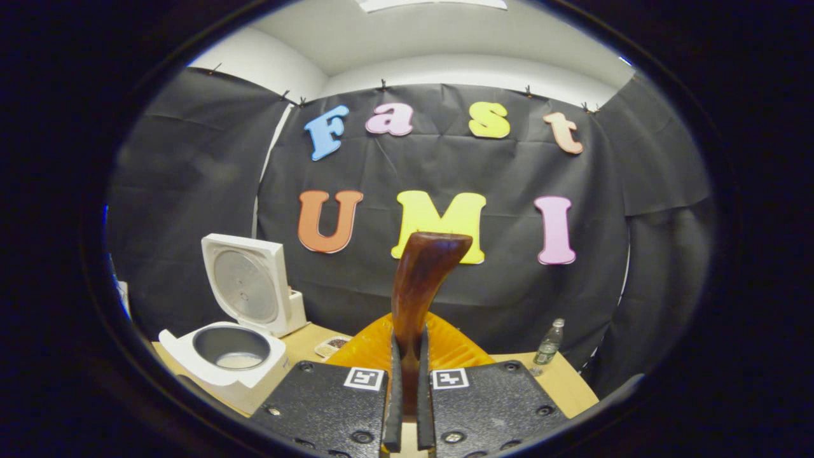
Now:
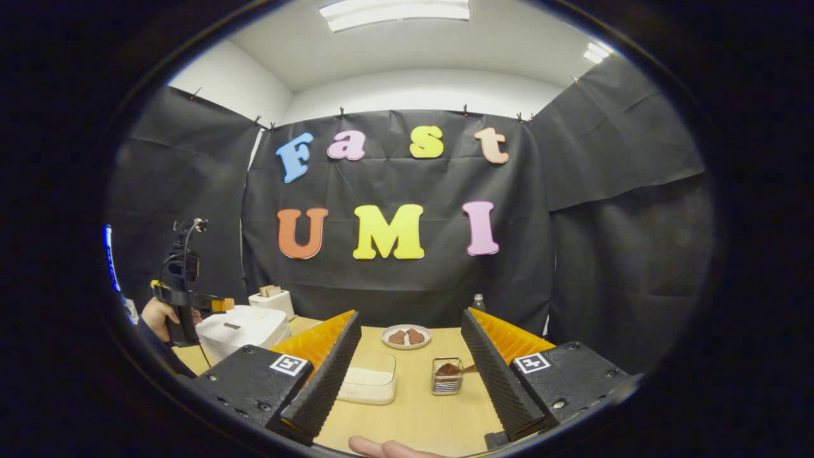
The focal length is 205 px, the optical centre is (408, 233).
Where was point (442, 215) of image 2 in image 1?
[509, 211]
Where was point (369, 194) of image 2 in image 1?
[417, 177]
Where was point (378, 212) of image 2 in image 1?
[427, 199]
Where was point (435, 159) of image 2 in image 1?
[500, 140]
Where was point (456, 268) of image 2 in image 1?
[522, 279]
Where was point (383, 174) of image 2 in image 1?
[435, 154]
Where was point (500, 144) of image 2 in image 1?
[572, 131]
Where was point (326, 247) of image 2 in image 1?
[357, 240]
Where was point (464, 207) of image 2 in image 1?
[537, 202]
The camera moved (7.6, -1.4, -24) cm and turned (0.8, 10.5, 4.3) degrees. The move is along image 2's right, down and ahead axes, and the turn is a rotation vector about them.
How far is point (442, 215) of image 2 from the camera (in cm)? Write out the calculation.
In image 1: (509, 211)
Lens distortion: too large to triangulate
Depth ≈ 100.8 cm
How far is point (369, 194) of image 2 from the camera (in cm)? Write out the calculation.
In image 1: (417, 177)
Lens distortion: too large to triangulate
Depth ≈ 103.1 cm
